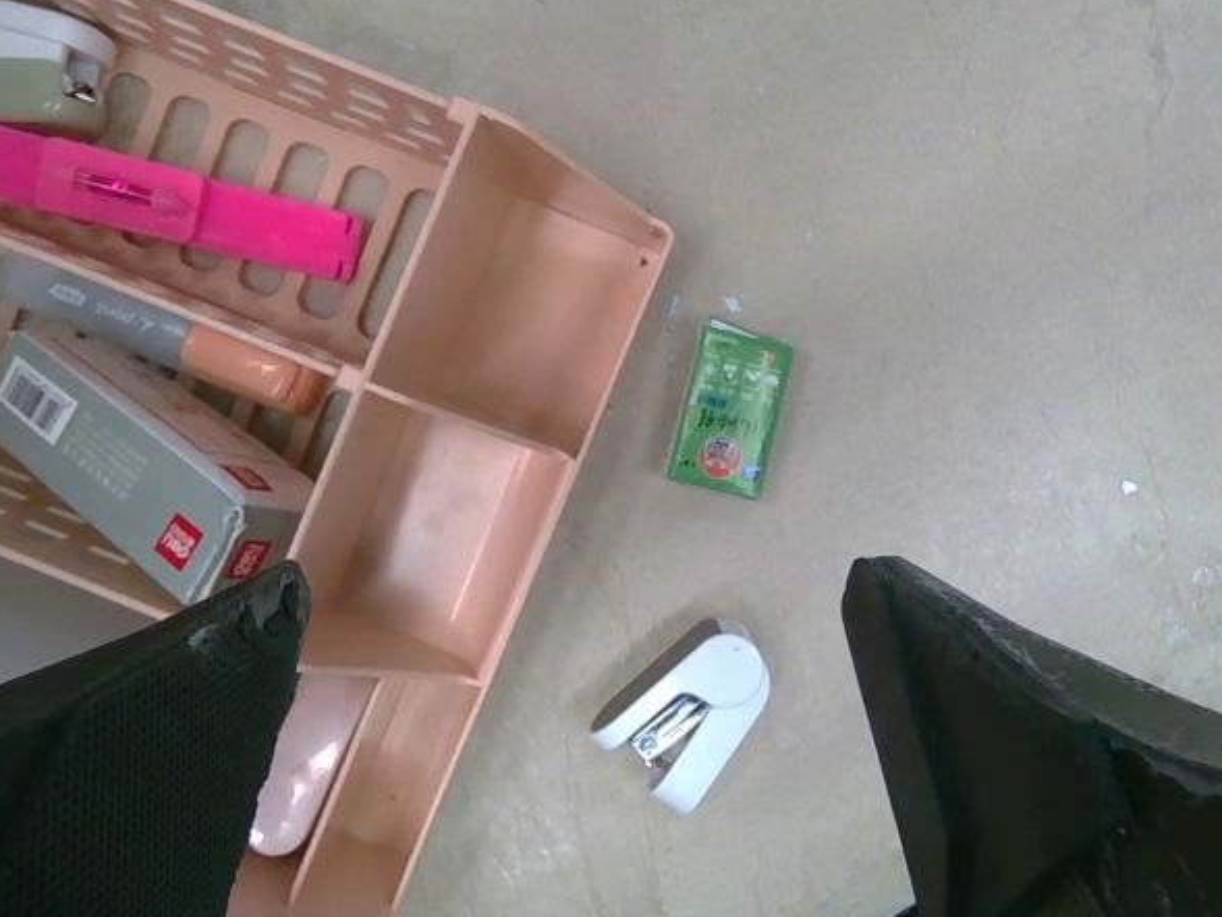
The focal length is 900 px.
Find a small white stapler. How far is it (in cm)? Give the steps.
Pixel: (683, 714)
Edge pixels: (646, 760), (753, 648)
Size in the image = sqrt((753 - 646)^2 + (760 - 648)^2) = 155 px
Real size ≈ 5.5 cm
Distance from the camera = focal length * real size / size in the image = 900 * 5.5 / 155 = 31.9 cm
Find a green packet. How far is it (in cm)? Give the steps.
Pixel: (739, 378)
Edge pixels: (713, 489), (749, 333)
Size in the image = sqrt((749 - 713)^2 + (489 - 333)^2) = 160 px
Real size ≈ 5.6 cm
Distance from the camera = focal length * real size / size in the image = 900 * 5.6 / 160 = 31.5 cm
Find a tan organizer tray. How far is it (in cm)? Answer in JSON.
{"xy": [469, 341], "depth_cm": 32.8}
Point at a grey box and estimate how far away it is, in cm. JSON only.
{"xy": [196, 501], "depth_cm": 24.7}
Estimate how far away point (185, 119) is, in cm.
32.9
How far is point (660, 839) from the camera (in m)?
0.33
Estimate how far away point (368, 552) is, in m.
0.30
